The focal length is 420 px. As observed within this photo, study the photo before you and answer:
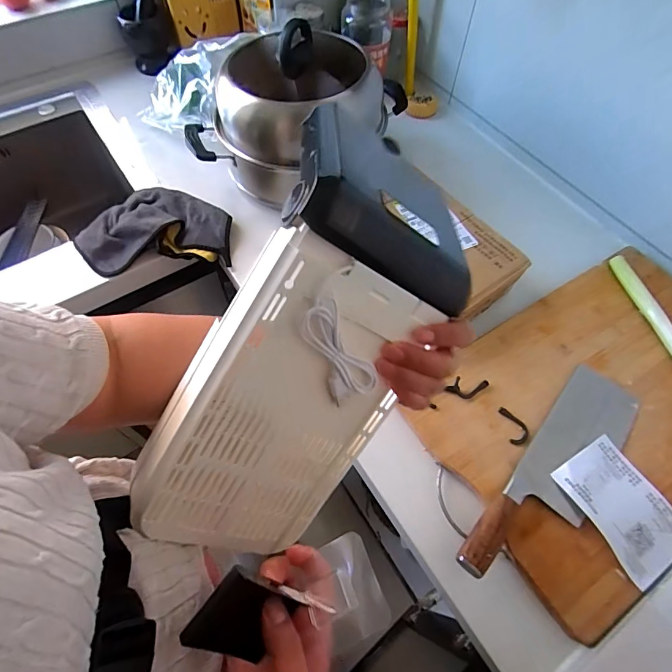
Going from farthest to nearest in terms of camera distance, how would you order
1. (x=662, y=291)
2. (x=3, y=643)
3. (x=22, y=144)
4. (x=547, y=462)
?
(x=22, y=144) → (x=662, y=291) → (x=547, y=462) → (x=3, y=643)

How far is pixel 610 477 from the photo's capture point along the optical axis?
0.495 m

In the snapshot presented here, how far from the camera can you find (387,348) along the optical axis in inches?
11.72

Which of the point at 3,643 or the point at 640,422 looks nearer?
the point at 3,643

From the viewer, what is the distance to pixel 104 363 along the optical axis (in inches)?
11.41

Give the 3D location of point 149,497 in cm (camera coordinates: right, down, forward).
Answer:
(-13.0, 11.2, 29.1)

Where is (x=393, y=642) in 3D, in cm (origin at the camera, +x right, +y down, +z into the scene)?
(13.0, 69.8, 95.4)

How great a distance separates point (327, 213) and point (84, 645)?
0.241m

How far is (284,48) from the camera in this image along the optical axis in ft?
2.080

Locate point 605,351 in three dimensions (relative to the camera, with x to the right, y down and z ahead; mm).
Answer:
(382, 22, 593)

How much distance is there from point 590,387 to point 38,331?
60.3cm

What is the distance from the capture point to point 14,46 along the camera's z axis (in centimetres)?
88.4

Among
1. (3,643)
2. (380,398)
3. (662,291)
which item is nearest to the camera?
(3,643)

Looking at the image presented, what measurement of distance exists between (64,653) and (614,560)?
0.515m

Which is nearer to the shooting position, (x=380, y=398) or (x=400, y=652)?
(x=380, y=398)

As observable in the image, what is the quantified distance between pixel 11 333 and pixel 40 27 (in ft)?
3.344

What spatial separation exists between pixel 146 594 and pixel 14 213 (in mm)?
971

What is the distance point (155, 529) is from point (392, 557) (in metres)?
0.873

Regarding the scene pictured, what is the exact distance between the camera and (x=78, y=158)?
944mm

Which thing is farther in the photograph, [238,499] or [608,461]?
[608,461]

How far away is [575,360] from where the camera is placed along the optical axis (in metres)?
0.583

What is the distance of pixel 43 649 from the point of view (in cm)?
15.4

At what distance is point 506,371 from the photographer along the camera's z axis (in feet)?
1.879
